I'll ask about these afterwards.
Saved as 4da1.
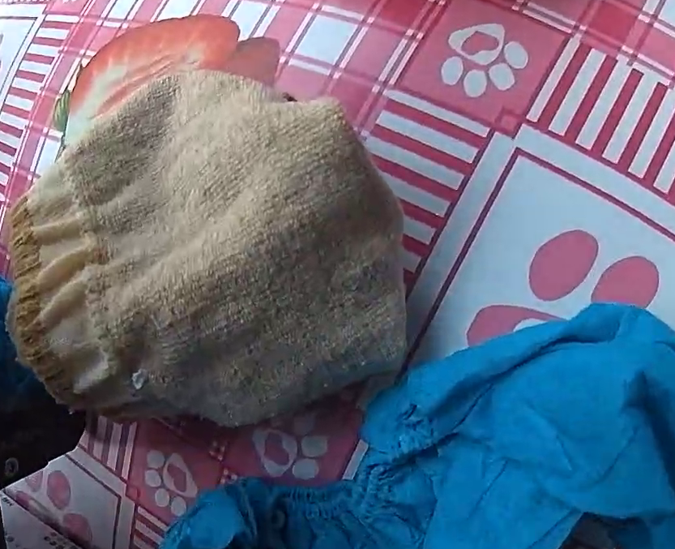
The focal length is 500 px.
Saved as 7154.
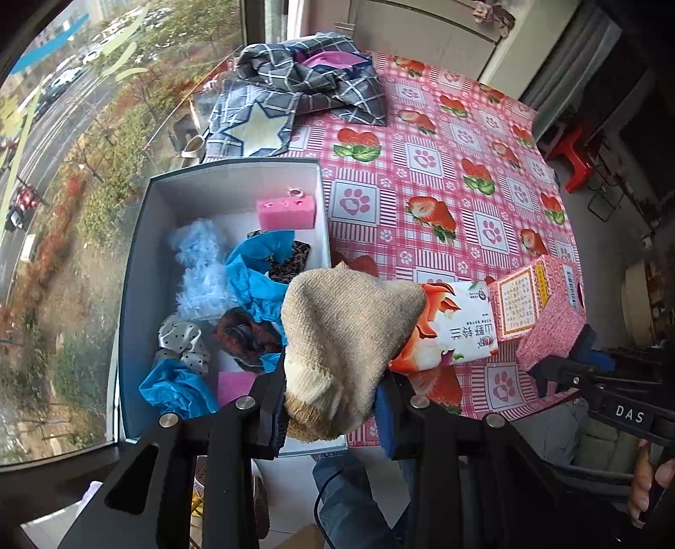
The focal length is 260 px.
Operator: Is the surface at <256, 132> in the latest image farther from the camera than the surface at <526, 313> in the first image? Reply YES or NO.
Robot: YES
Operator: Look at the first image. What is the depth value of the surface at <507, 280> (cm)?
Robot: approximately 9.8 cm
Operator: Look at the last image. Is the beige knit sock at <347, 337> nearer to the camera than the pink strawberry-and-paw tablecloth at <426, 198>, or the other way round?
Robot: the beige knit sock
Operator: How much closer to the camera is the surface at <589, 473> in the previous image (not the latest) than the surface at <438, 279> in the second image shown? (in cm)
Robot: 27.6 cm
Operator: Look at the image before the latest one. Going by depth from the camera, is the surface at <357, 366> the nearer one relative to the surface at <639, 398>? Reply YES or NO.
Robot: NO
